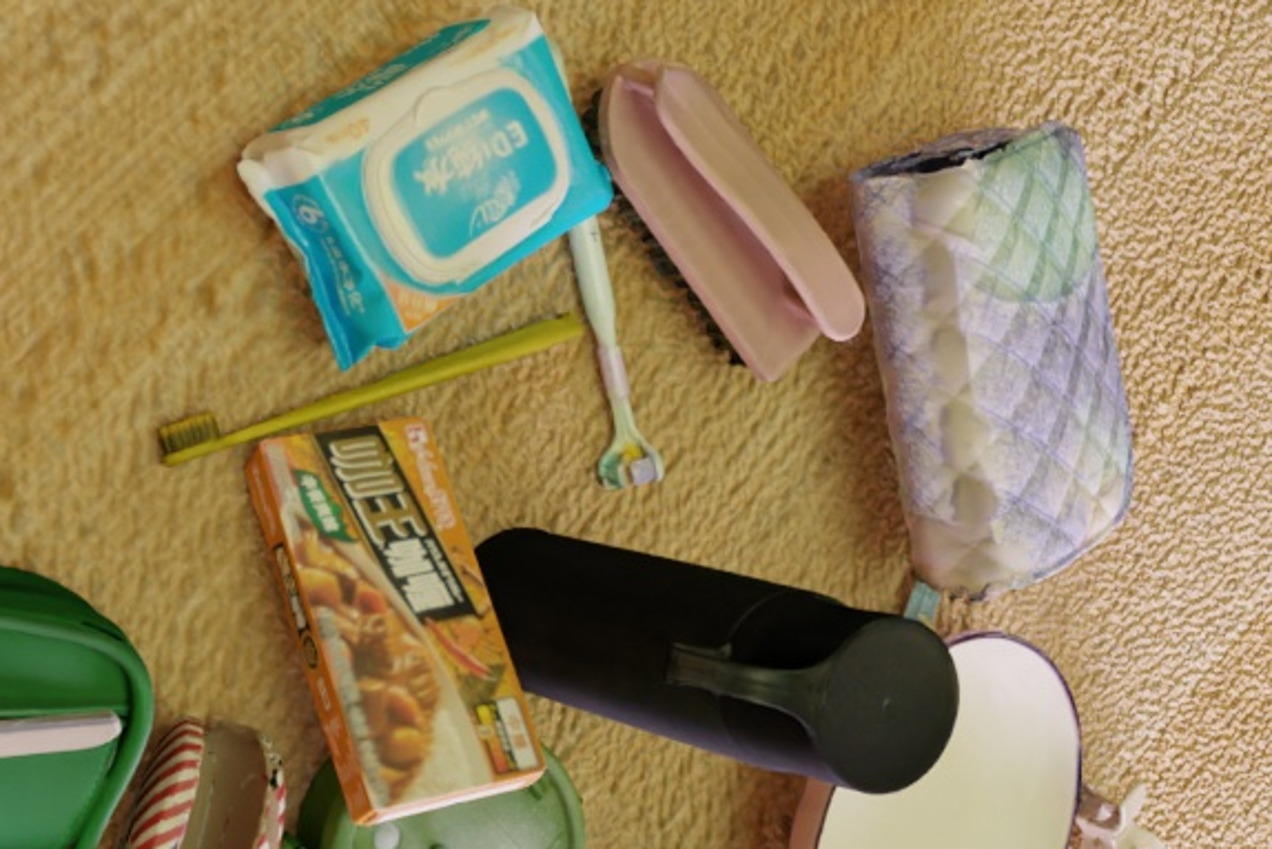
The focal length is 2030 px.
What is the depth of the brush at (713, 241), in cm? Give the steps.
Edges: (619, 67), (813, 344)
Physical size across the line of sight: about 14.0 cm
Size in pixels = sqrt((813 - 619)^2 + (344 - 67)^2) = 338 px
Depth = focal length * physical size / size in pixels = 2030 * 14.0 / 338 = 84.1 cm
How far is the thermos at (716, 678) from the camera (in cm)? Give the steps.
Edges: (492, 605), (955, 721)
Physical size across the line of sight: about 17.7 cm
Size in pixels = sqrt((955 - 492)^2 + (721 - 605)^2) = 477 px
Depth = focal length * physical size / size in pixels = 2030 * 17.7 / 477 = 75.3 cm
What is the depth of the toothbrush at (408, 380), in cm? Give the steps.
Edges: (159, 447), (579, 321)
Physical size across the line of sight: about 17.5 cm
Size in pixels = sqrt((579 - 159)^2 + (447 - 321)^2) = 438 px
Depth = focal length * physical size / size in pixels = 2030 * 17.5 / 438 = 81.1 cm
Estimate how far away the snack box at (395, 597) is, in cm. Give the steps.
Edges: (333, 429), (452, 803)
Physical size across the line of sight: about 15.2 cm
Size in pixels = sqrt((452 - 333)^2 + (803 - 429)^2) = 392 px
Depth = focal length * physical size / size in pixels = 2030 * 15.2 / 392 = 78.7 cm
